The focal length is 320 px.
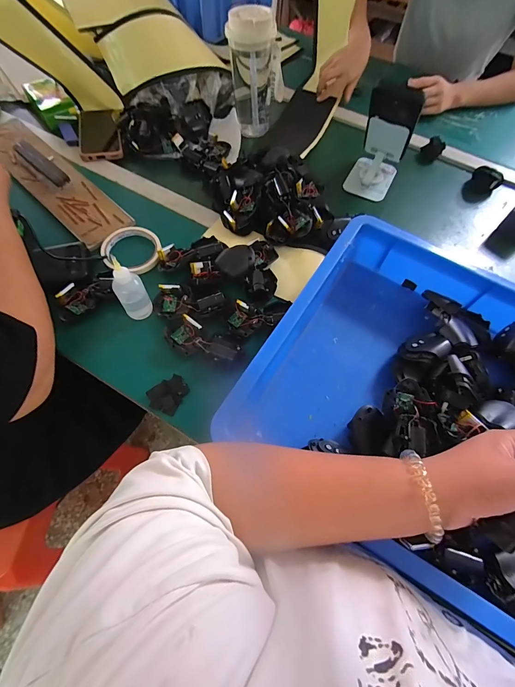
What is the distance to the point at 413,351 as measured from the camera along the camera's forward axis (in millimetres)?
408

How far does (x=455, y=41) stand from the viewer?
81.3 cm

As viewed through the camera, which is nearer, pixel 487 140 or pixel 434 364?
pixel 434 364

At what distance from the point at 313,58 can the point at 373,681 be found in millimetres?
1109

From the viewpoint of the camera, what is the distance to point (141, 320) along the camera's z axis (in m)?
0.471

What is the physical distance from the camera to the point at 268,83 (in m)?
0.625

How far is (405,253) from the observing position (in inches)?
18.04

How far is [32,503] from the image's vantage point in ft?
1.630

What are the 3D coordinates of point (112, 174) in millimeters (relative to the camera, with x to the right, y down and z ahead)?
(-272, -318, 605)

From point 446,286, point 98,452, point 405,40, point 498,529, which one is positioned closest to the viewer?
point 498,529

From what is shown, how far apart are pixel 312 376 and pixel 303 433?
0.077m

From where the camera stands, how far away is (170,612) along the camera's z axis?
13.0 centimetres

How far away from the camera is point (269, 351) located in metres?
0.373

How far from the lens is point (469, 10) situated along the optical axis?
768mm

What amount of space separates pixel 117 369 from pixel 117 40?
0.661 metres

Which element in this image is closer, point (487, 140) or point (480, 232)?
point (480, 232)

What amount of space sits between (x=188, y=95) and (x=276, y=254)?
44.0 cm

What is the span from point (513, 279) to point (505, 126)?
47.3 centimetres

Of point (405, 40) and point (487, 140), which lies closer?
point (487, 140)

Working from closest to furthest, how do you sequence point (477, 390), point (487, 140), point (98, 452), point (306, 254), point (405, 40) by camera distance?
point (477, 390)
point (306, 254)
point (98, 452)
point (487, 140)
point (405, 40)

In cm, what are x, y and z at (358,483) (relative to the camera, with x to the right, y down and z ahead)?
(7.8, 10.7, 24.7)

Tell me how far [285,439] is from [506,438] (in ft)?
0.719

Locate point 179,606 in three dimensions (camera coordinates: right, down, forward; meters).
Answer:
(-0.032, 0.109, 0.133)
